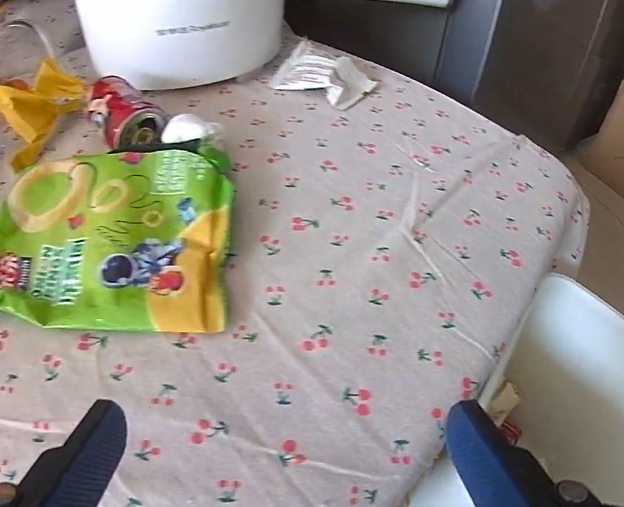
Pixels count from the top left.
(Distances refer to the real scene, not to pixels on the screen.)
How long would a straight line from the point at [228, 193] to the point at [368, 338] be? A rough figure will do.
Answer:
13 centimeters
In the actual world, the point at [299, 261] is how far from the point at [287, 78]? A rough figure will do.
Answer:
23 centimeters
Is the point at [524, 399] at a shallower depth than the point at [368, 338]?
Answer:
No
Guess how far the point at [228, 193] is from the lens. A rough figure will do.
Answer:
27 centimeters
Find how much deeper the point at [527, 22] is than the point at [299, 261] in this image. A rough figure will do.
Answer:
20 centimeters
